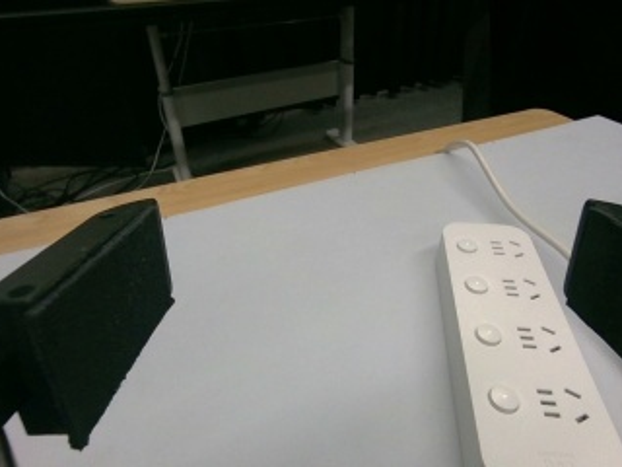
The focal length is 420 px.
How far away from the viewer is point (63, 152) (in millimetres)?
1844

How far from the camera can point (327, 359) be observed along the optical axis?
0.911ft

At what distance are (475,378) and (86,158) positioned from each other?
78.61 inches

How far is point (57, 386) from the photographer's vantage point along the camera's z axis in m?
0.06

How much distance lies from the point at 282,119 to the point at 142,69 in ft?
2.80

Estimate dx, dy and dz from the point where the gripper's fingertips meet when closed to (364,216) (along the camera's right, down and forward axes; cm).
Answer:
(3.6, -1.8, 29.8)

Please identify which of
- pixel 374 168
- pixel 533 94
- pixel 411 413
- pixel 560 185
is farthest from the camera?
pixel 533 94

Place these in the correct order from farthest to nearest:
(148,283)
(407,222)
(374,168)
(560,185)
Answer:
1. (374,168)
2. (560,185)
3. (407,222)
4. (148,283)

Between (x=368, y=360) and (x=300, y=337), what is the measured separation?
50 mm

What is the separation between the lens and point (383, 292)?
1.063 ft

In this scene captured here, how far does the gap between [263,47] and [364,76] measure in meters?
0.77

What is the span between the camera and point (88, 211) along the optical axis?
1.571ft

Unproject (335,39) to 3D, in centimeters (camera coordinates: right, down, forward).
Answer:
(13.1, -101.5, 220.6)

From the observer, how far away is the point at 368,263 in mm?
352

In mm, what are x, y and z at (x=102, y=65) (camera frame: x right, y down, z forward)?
(-817, -661, 1700)

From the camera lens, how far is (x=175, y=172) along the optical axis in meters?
1.84

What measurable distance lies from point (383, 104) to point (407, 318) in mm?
2459

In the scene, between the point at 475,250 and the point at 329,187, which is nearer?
the point at 475,250

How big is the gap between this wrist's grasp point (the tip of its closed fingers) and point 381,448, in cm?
16.6

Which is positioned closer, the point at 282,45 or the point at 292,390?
the point at 292,390

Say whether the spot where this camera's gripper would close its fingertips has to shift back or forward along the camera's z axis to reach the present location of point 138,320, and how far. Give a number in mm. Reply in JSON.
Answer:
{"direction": "back", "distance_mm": 26}

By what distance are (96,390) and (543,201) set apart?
0.45 m

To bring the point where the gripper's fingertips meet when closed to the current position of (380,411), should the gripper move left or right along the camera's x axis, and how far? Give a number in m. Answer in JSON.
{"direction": "right", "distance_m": 0.024}

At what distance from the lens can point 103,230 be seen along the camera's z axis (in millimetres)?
81

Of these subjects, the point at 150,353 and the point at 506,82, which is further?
the point at 506,82

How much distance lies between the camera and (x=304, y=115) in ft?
8.02

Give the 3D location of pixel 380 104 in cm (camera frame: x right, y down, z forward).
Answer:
(42.8, -79.6, 257.8)
